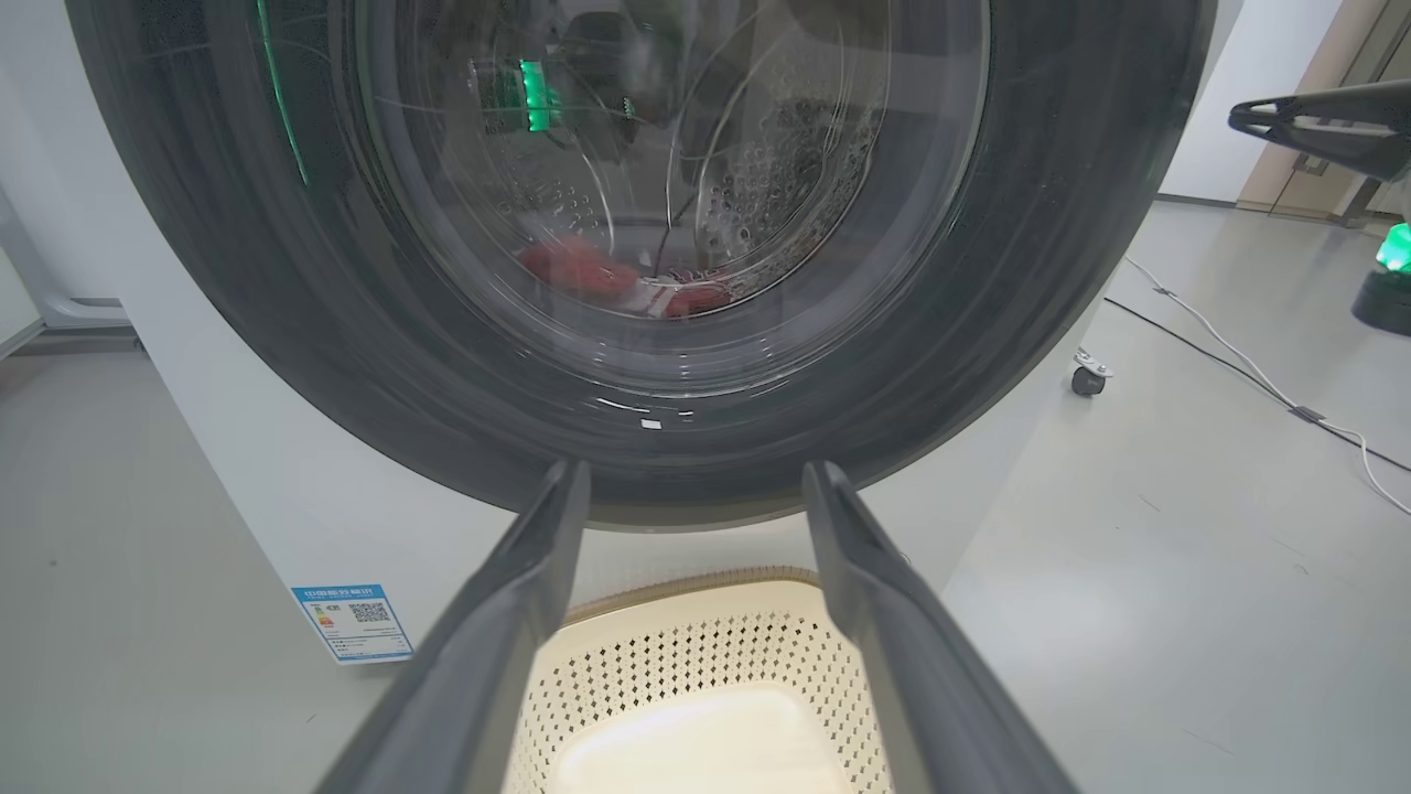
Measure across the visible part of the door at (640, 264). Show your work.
Real span ≈ 43.0 cm
Endpoints: (184, 264), (1117, 264)
Span in the image = 1117 - 184 = 933 px
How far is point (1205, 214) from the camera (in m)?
2.143
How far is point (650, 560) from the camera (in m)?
0.403
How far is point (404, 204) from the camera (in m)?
0.257
